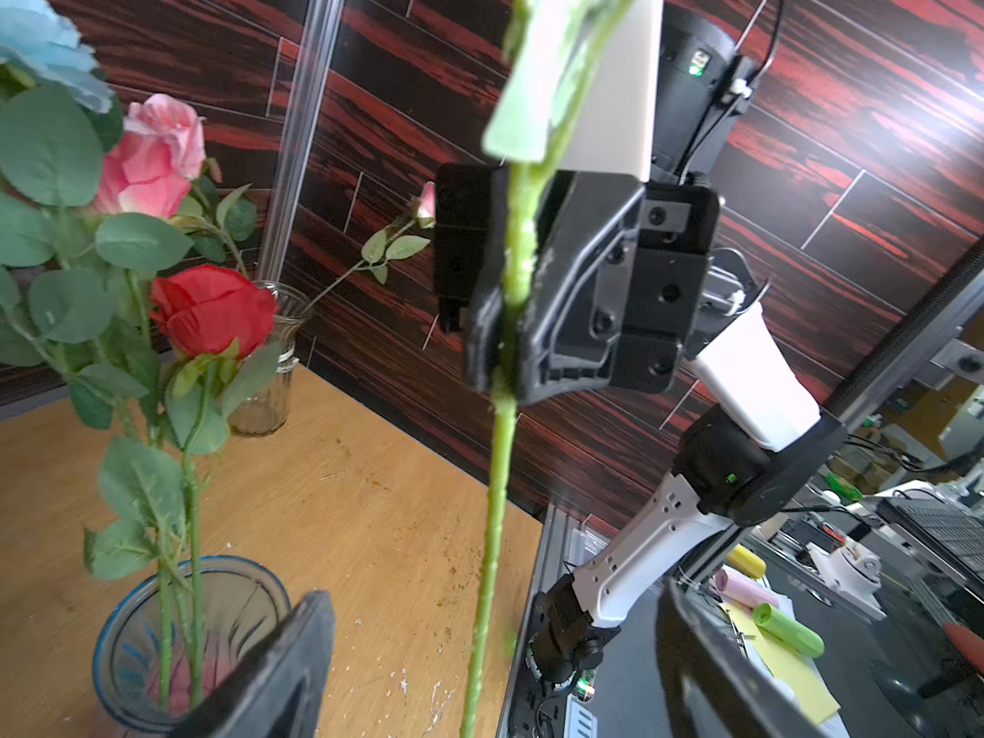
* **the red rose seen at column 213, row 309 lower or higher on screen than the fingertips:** Higher
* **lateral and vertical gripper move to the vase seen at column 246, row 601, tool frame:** Left by 171 millimetres and down by 181 millimetres
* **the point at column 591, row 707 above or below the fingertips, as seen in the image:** Below
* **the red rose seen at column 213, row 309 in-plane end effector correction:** Left by 168 millimetres and up by 6 millimetres
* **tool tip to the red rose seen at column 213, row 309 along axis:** 183 millimetres
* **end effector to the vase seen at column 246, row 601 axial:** 133 millimetres
